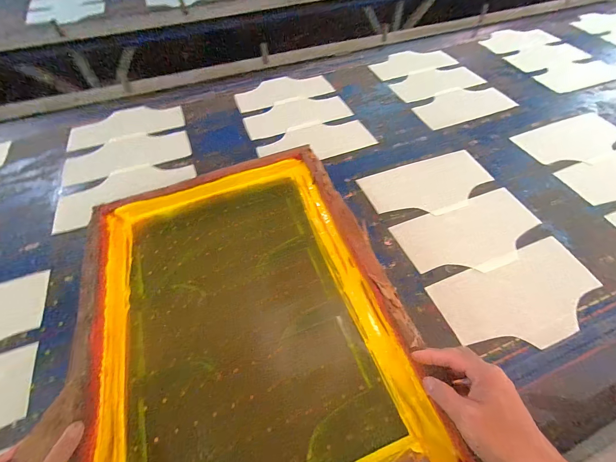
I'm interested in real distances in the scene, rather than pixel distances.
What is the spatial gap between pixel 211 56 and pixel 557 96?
1729mm

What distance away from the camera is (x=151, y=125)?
87.8 cm

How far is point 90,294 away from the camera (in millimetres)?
502

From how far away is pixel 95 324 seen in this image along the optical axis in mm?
477

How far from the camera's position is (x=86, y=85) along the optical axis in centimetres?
142.6

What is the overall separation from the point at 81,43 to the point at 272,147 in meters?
1.37

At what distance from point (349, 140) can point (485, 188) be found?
379mm

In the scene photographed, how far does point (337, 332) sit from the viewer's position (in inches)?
18.39

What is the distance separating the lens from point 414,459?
33.5 centimetres

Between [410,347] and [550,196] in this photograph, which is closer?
[410,347]

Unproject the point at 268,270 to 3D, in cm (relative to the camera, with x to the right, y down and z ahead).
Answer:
(-8.0, 8.0, 55.9)

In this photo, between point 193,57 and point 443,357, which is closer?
point 443,357

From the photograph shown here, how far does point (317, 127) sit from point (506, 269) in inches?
23.83

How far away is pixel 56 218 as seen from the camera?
65.3 cm

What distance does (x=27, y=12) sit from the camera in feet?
4.69

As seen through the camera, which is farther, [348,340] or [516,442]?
[348,340]

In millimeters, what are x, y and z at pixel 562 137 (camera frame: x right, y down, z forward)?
(824, -304, 895)

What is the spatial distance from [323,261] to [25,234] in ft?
2.26

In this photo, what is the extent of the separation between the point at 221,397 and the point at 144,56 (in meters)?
1.69

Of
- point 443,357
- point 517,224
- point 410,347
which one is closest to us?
point 443,357

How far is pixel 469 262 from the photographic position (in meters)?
0.57

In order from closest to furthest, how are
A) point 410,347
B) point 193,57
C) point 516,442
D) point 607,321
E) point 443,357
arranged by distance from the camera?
point 516,442, point 443,357, point 410,347, point 607,321, point 193,57

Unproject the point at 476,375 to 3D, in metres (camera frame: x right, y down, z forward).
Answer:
(0.186, 0.160, 0.306)
